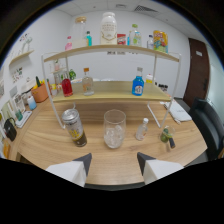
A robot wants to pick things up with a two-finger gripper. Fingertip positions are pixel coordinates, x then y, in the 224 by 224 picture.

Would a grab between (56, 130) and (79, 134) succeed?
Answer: No

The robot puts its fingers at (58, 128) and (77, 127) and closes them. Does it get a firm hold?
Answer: No

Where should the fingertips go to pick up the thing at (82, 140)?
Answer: [[61, 125], [83, 117]]

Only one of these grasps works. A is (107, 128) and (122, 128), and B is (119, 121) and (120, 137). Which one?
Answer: B

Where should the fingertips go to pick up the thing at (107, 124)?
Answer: [[101, 129], [127, 129]]

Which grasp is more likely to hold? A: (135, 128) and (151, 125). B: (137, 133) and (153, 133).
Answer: A

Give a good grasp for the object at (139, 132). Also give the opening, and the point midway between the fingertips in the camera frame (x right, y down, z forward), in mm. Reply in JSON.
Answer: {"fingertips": [[135, 128], [151, 125]], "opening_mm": 67, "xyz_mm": [114, 52, 298]}

